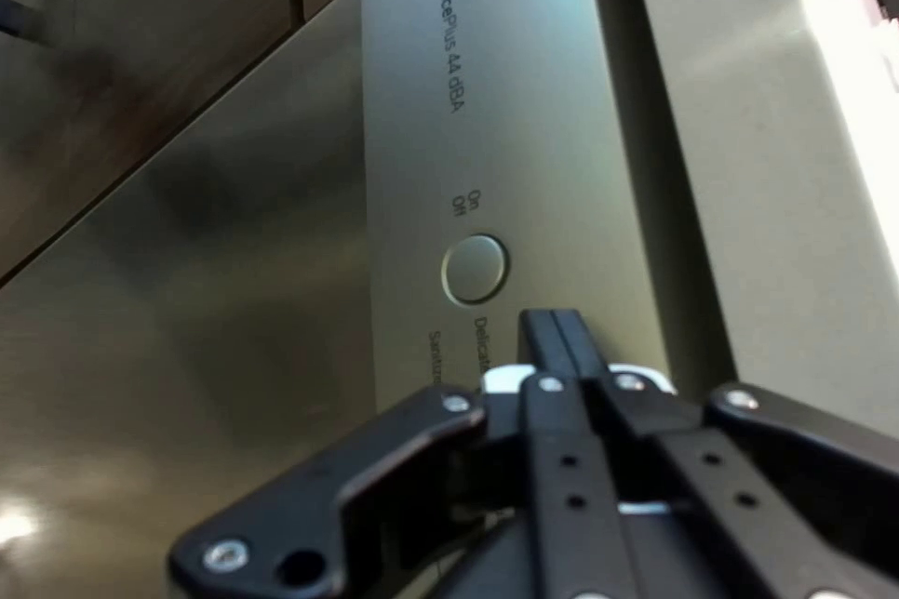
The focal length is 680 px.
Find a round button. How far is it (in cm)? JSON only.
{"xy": [475, 269], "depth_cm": 19.8}
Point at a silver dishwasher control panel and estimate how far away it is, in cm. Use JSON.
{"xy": [518, 133], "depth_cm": 20.1}
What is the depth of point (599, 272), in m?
0.18
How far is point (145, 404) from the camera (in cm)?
38.5
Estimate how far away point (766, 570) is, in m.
0.07
